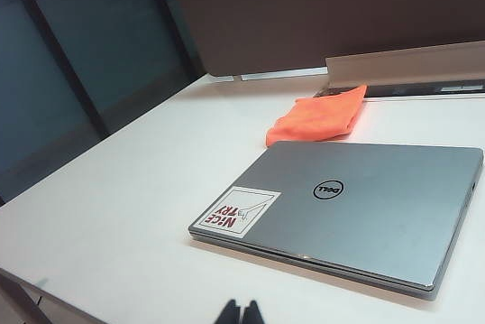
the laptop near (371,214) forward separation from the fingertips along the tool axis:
30.2 cm
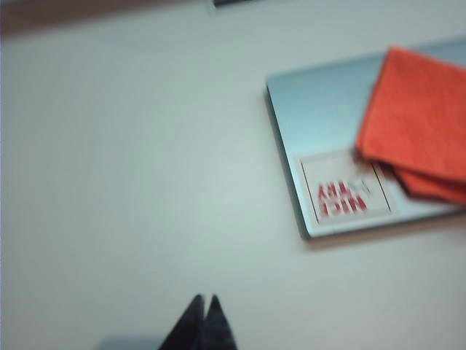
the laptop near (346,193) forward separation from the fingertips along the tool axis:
24.2 cm
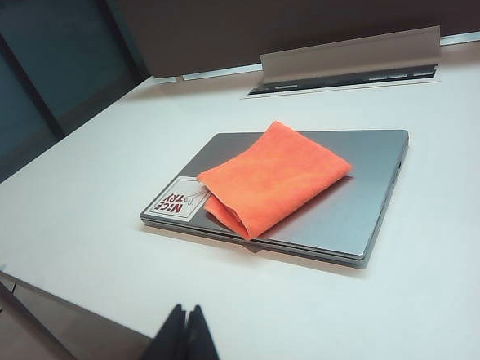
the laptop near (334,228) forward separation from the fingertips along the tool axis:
24.8 cm
